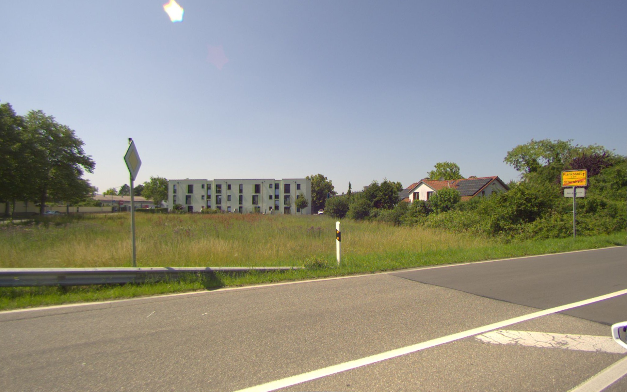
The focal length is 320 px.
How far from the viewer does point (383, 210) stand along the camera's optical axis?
47.2 m

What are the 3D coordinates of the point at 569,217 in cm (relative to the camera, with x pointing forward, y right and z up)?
(1854, 1461, -105)

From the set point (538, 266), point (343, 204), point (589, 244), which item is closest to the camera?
point (538, 266)

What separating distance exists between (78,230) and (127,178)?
19799mm

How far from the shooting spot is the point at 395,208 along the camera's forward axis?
139 feet

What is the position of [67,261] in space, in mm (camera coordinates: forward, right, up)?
(12022, -9301, -2278)

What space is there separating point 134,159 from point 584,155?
3159 cm

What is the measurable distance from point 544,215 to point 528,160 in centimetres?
1672

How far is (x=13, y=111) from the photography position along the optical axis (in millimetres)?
35725

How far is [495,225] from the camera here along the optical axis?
2211 centimetres

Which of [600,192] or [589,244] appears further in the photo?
[600,192]

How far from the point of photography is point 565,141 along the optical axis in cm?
3338

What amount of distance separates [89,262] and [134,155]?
6.29 meters

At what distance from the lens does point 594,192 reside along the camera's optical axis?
20678 mm

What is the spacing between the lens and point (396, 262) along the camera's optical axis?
8.46 m

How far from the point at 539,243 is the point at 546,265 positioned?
5.29m

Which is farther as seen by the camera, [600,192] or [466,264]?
[600,192]

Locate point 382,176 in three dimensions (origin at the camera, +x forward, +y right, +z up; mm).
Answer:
(51385, 10698, 3341)

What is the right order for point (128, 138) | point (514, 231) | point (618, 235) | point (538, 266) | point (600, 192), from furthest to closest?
point (600, 192) > point (514, 231) > point (618, 235) > point (538, 266) > point (128, 138)

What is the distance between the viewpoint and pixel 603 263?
8.32m

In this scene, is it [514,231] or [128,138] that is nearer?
[128,138]

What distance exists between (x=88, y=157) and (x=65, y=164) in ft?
11.7

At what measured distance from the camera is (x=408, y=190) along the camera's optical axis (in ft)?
187
